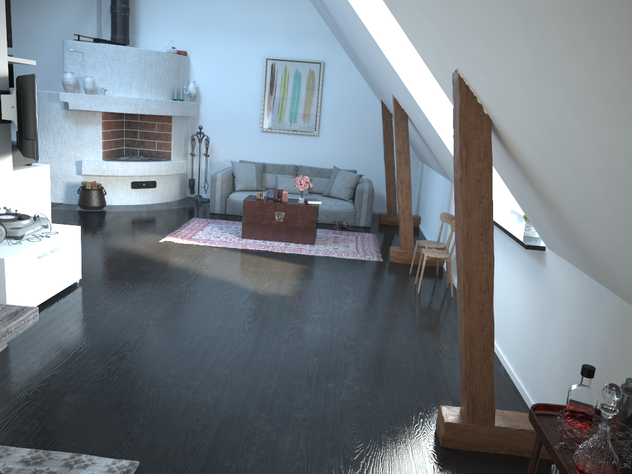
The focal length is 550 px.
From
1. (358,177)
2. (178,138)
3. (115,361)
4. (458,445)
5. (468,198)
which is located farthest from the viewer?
(178,138)

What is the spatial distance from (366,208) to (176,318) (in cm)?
437

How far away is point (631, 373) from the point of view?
224cm

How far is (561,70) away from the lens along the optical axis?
4.57 feet

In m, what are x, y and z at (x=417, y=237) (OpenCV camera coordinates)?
(1.43, 0.00, 7.74)

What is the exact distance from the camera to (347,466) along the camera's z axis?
2.61 meters

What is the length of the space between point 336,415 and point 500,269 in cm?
185

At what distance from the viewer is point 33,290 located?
4.04 metres

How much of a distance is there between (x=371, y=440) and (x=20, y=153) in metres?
3.97

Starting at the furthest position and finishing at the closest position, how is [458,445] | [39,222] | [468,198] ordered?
[39,222] > [458,445] > [468,198]

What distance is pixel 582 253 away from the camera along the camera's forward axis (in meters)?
2.51

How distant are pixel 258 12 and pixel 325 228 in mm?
3730

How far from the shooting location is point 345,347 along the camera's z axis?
393 cm

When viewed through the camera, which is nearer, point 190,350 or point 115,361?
point 115,361

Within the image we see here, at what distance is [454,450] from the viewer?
2799mm

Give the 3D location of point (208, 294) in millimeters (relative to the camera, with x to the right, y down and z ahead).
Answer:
(-933, 503, 4767)

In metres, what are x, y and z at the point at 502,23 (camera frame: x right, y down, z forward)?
(0.53, -0.61, 1.57)

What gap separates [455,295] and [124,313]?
9.88 feet

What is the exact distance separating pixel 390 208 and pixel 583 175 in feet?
21.8

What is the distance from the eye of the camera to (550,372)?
3.05m

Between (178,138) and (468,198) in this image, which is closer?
(468,198)

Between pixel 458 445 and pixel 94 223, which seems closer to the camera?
pixel 458 445

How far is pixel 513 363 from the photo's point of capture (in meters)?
3.67
